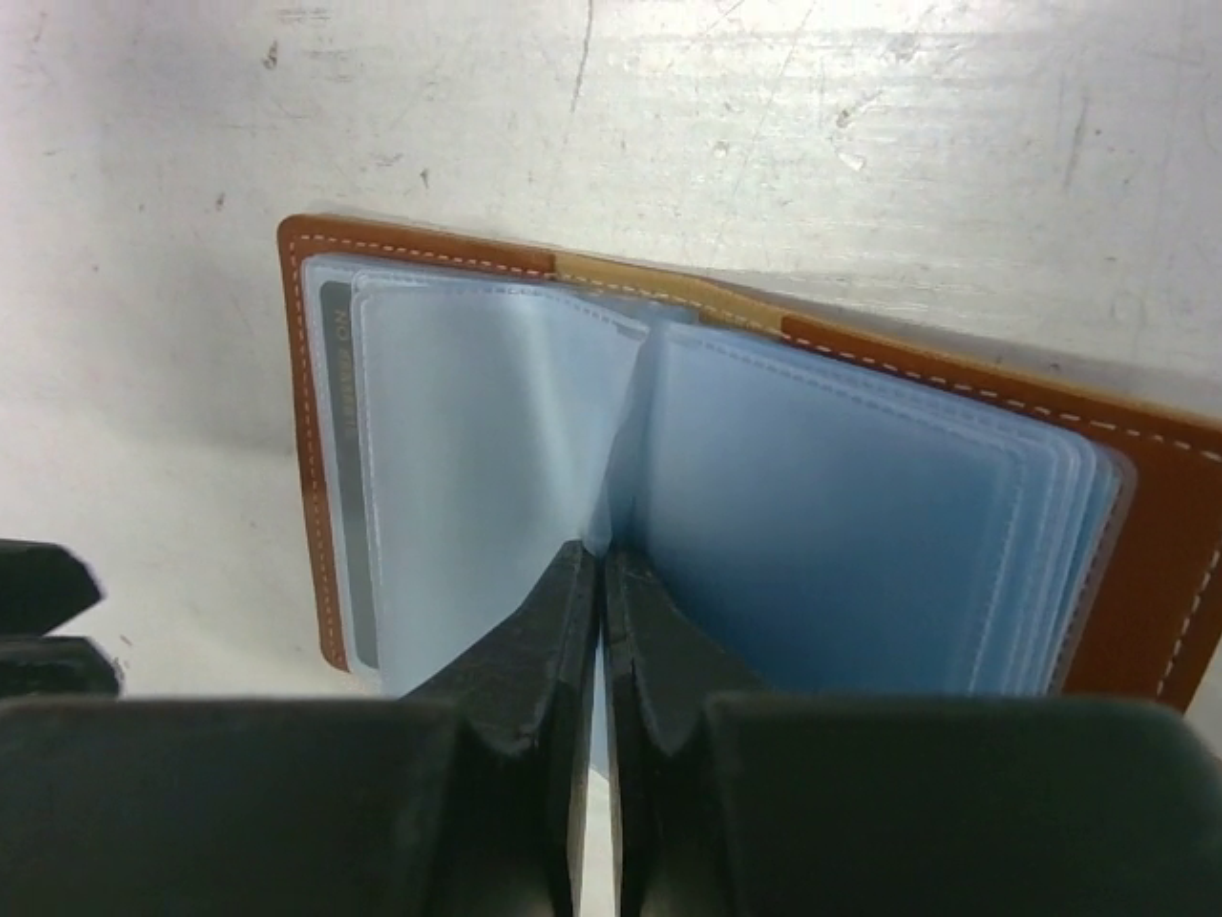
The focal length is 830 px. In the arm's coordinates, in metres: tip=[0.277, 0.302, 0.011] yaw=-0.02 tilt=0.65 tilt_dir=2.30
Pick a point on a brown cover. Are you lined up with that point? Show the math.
Brown cover: pixel (1215, 476)
Spot straight below the gripper: (613, 545)
Offset right in the picture ≈ 0.085 m
Offset up in the picture ≈ 0.034 m
Picture right, in the arm's axes = (cos(yaw), sin(yaw)) = (cos(-0.02), sin(-0.02)) = (1.000, -0.020)
Picture up, in the arm's axes = (-sin(yaw), cos(yaw)) = (0.020, 1.000)
Move = offset right * picture right + offset up * picture up = 0.085 * (1.000, -0.020) + 0.034 * (0.020, 1.000) = (0.086, 0.032) m
New position = tip + move = (0.277, 0.302) + (0.086, 0.032) = (0.363, 0.334) m
Distance to move = sqrt(0.086^2 + 0.032^2) = 0.092 m
Lined up (within 0.02 m)? 0.092 >= 0.02, so no
